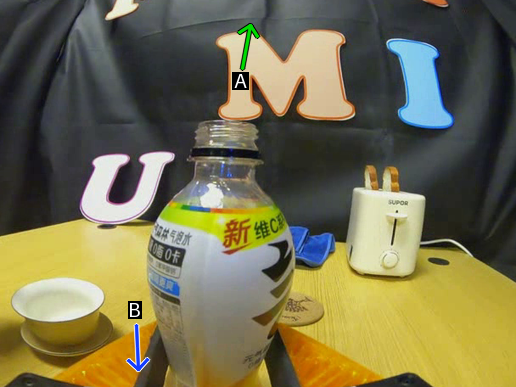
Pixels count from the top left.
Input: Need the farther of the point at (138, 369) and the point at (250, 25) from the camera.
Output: The point at (250, 25).
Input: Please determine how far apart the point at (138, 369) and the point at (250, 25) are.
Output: 38.5in.
